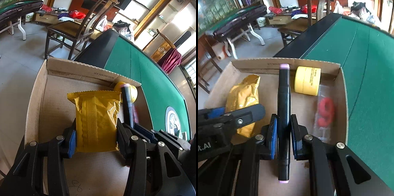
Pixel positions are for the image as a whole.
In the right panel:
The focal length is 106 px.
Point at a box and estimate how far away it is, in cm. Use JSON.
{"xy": [343, 90], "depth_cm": 12.8}
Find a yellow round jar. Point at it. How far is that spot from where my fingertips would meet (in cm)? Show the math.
Where the fingertips would meet: pixel (284, 118), depth ≈ 12.9 cm
Yellow round jar: pixel (307, 80), depth ≈ 13.8 cm
Forward = object depth - fingertip depth = 13.8 - 12.9 = 0.9 cm
Right of the fingertips ≈ 3.1 cm
Down from the fingertips ≈ -4.9 cm
Straight-line distance = sqrt(forward^2 + right^2 + down^2) = sqrt(0.9^2 + 3.1^2 + (-4.9)^2) = 5.9 cm
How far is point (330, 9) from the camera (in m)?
1.380
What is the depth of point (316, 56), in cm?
22.3
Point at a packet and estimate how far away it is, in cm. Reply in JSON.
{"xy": [244, 100], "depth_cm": 11.7}
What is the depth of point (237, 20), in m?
1.039
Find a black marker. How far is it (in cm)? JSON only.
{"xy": [283, 103], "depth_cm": 11.3}
